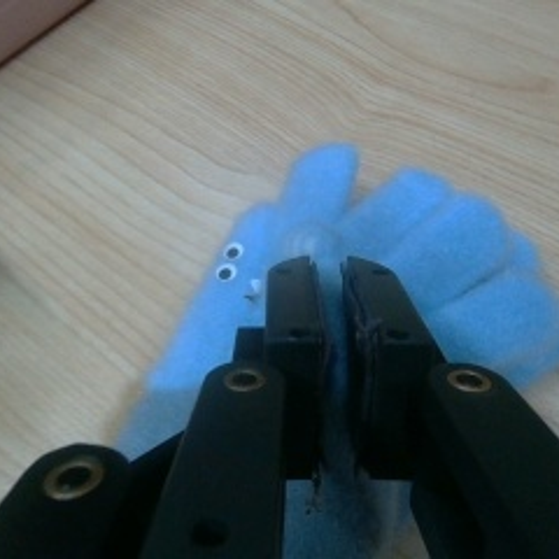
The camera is 14 centimeters above the table.
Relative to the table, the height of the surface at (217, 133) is 0 centimeters.
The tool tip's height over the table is 4 centimeters.
